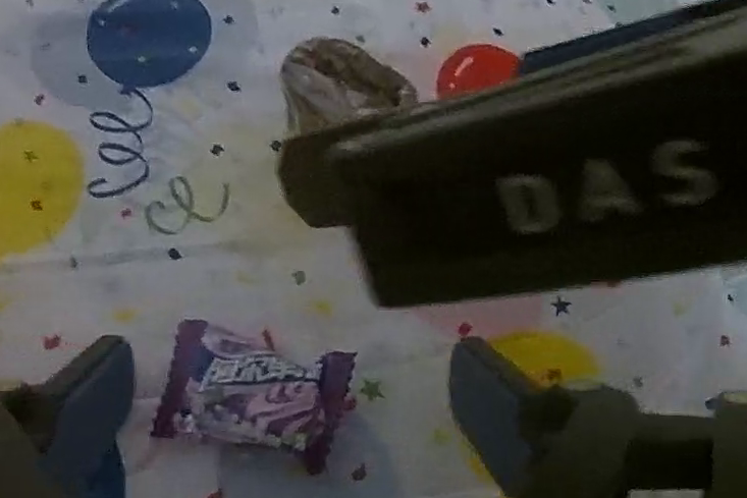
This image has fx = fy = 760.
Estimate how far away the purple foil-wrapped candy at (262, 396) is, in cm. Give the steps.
Physical size ≈ 3.9 cm
Opposite edges: (167, 374), (343, 416)
Apparent size = √((343 - 167)² + (416 - 374)²) = 181 px
Depth = focal length × physical size / apparent size = 760 × 3.9 / 181 = 16.4 cm
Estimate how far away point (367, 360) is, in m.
0.171
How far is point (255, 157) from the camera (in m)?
0.203
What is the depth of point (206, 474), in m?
0.151
